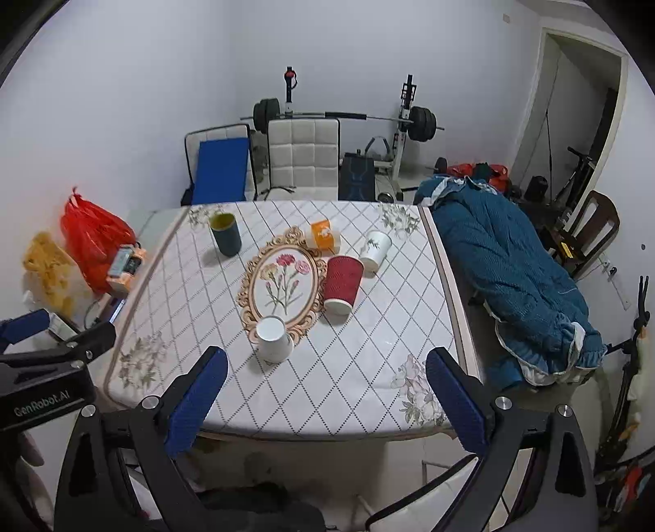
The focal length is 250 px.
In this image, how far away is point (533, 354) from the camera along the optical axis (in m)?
0.82

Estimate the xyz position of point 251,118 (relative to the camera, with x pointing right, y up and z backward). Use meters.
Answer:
(-0.668, 1.443, -1.891)

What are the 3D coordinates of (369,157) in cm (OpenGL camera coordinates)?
(45.5, 124.1, -236.3)

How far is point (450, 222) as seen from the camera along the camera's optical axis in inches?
60.27

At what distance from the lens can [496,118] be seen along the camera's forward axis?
6.006 feet

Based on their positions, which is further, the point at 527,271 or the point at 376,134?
the point at 376,134

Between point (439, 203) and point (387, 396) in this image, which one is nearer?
point (387, 396)

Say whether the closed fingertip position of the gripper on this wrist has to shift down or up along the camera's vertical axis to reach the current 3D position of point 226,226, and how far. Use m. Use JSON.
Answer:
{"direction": "up", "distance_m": 0.166}

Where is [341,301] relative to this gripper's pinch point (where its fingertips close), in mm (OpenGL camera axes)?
(33, -12, -396)

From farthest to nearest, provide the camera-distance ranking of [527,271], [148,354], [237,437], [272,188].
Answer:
[272,188] > [527,271] > [148,354] > [237,437]

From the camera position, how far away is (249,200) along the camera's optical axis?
1.39 metres

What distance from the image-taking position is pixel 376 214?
31.76 inches

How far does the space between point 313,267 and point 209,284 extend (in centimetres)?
28.3

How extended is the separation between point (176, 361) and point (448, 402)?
57.0 centimetres

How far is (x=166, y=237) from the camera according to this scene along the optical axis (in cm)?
73.4

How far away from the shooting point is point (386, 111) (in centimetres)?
196.1

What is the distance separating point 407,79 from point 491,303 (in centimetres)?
184.6

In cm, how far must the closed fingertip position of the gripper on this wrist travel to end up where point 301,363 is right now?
39.8

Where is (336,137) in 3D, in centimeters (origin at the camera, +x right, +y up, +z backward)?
(6.1, 77.9, -124.4)

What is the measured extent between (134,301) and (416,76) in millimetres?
2582

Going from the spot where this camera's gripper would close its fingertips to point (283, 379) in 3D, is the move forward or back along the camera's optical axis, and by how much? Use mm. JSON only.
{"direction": "forward", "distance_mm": 347}

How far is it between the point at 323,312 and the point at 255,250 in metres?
0.28

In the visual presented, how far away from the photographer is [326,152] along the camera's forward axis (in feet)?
4.29

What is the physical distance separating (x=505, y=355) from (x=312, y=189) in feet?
4.63

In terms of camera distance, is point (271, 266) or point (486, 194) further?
point (486, 194)

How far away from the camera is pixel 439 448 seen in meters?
0.93

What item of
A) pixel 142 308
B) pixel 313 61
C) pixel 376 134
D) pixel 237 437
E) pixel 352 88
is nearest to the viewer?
pixel 237 437
